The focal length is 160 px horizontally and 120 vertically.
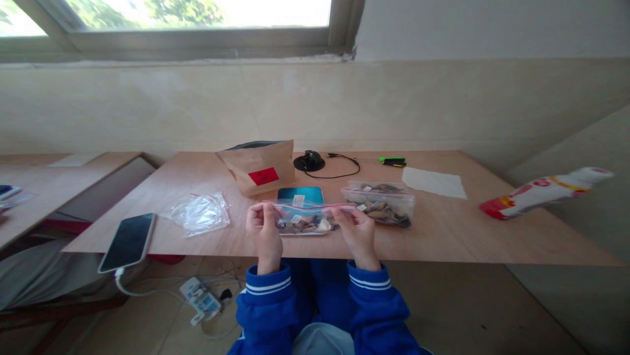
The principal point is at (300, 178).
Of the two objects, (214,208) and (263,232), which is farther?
(214,208)

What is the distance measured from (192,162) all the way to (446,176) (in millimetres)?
949

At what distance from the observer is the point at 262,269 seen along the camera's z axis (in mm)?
244

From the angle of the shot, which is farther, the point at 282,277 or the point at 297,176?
the point at 297,176

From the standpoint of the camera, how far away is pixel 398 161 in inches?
23.43

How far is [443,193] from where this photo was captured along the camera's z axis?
48.2 cm

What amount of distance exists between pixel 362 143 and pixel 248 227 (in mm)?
587

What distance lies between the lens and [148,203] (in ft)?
1.540

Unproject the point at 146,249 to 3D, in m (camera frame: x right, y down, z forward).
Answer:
(-0.349, 0.214, 0.357)

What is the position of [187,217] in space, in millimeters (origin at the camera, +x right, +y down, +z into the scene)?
(-310, 140, 430)

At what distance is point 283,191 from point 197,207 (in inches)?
9.96

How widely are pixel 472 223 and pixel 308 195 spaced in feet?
1.395

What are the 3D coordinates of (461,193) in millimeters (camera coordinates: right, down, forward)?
(489, 59, 478)

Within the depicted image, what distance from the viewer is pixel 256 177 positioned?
15.82 inches

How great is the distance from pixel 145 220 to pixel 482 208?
2.941 feet

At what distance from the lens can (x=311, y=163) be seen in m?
0.599

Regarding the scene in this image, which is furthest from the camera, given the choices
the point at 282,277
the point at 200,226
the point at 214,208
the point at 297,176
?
the point at 297,176

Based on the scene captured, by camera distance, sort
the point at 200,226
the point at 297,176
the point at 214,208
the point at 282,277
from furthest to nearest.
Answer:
1. the point at 297,176
2. the point at 214,208
3. the point at 200,226
4. the point at 282,277

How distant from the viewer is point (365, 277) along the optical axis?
0.802 ft

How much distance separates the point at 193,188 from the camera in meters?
0.518

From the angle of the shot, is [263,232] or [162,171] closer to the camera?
[263,232]

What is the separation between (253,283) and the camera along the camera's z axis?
0.782 feet

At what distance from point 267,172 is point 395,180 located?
0.420 m
